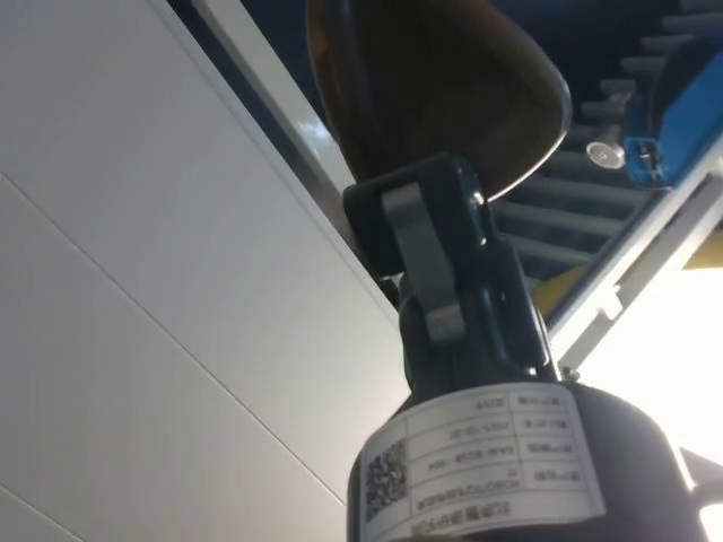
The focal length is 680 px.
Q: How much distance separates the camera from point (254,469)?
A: Roughly 1.42 meters from the viewpoint.
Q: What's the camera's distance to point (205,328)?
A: About 1.30 meters from the camera.
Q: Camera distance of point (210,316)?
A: Depth: 1.31 meters.
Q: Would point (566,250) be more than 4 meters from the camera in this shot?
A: No.
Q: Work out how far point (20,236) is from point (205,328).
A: About 0.35 meters, straight-line.
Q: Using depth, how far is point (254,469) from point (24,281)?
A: Approximately 0.58 meters.
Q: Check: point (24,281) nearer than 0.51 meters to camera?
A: No.
